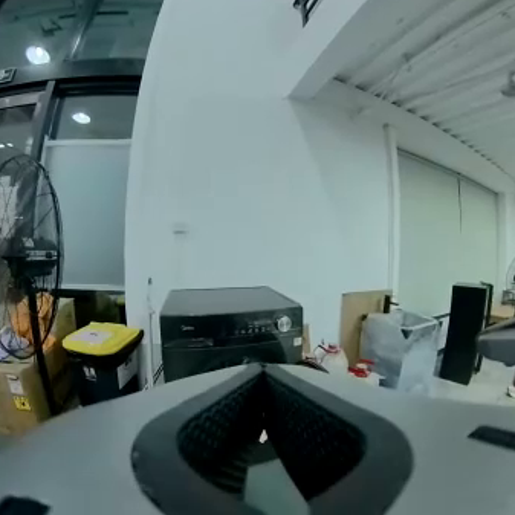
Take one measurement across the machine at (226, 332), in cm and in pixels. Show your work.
Actual size: about 58.6 cm
Opposite edges: (159, 335), (303, 330)
Apparent size = sqrt((303 - 159)^2 + (335 - 330)^2) = 144 px
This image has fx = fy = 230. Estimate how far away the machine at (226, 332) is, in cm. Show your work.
Depth = focal length * actual size / apparent size = 230 * 58.6 / 144 = 93.6 cm
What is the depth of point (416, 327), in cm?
150.6
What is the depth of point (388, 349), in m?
1.630
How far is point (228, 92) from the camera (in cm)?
159.0
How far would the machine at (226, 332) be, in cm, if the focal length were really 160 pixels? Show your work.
Depth = focal length * actual size / apparent size = 160 * 58.6 / 144 = 65.1 cm
